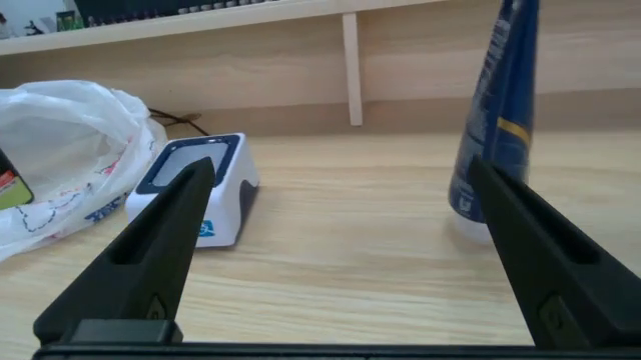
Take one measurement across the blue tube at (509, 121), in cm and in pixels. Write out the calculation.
Actual size ≈ 3.9 cm
Edge pixels: (469, 111), (531, 127)
Size in pixels = √((531 − 469)² + (127 − 111)²) = 64 px
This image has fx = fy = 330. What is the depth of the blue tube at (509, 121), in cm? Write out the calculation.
Distance from the camera = focal length × actual size / size in pixels = 330 × 3.9 / 64 = 20.1 cm
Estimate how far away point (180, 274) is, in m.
0.09
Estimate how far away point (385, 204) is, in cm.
34.3
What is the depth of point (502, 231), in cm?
10.1
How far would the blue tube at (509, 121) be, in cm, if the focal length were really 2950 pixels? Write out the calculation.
Distance from the camera = focal length × actual size / size in pixels = 2950 × 3.9 / 64 = 179.8 cm
